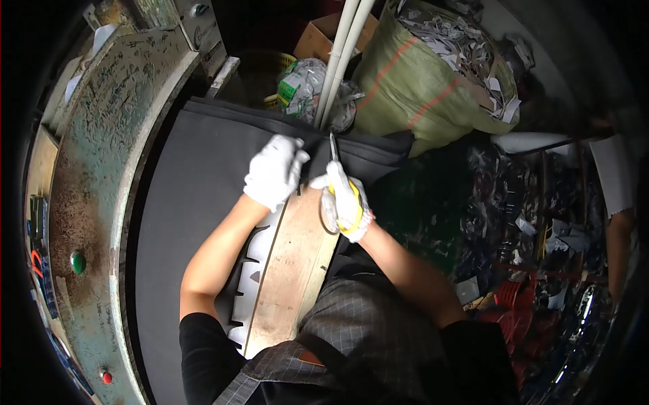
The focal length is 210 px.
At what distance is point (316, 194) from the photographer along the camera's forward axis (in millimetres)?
441

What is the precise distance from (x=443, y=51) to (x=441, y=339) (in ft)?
3.171

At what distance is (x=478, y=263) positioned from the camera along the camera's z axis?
1.636 m

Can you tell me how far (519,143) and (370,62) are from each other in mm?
1872

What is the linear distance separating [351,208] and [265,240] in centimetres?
18.9

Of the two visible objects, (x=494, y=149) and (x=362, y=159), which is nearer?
(x=362, y=159)

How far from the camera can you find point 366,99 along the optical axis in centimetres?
92.7

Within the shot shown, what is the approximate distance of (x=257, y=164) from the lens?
31.3 cm

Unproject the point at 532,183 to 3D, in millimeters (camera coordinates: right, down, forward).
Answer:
(2161, -235, 1523)

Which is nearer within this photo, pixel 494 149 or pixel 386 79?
pixel 386 79

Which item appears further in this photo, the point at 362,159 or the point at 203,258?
the point at 362,159

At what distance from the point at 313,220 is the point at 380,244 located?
0.165m

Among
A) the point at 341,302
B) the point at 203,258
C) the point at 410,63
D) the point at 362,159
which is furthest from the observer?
the point at 410,63

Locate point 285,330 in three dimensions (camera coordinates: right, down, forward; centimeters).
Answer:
(-12.0, 29.2, 40.4)

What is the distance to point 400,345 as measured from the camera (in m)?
0.202

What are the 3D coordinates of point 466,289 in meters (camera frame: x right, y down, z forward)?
(1.201, 0.802, 1.546)

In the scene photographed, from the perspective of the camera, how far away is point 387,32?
0.605 meters

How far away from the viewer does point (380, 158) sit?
41.0 cm

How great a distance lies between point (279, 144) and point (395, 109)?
72.2cm

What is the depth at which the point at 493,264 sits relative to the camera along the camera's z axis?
5.696 ft

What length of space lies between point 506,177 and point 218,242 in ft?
7.814

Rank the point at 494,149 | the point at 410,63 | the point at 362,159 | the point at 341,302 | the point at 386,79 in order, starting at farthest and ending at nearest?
the point at 494,149 → the point at 386,79 → the point at 410,63 → the point at 362,159 → the point at 341,302

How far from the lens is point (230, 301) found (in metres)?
0.352
